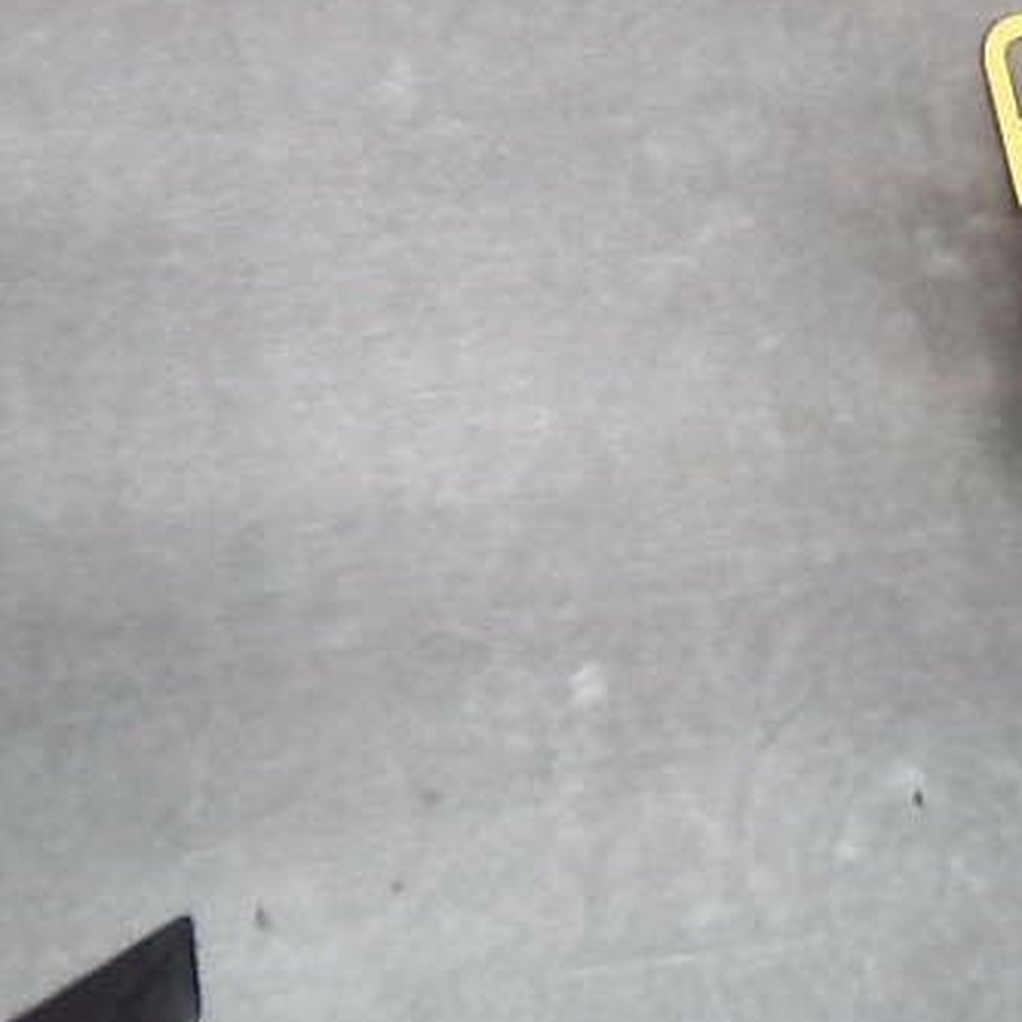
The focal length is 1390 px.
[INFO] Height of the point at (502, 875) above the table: 0.0 centimeters
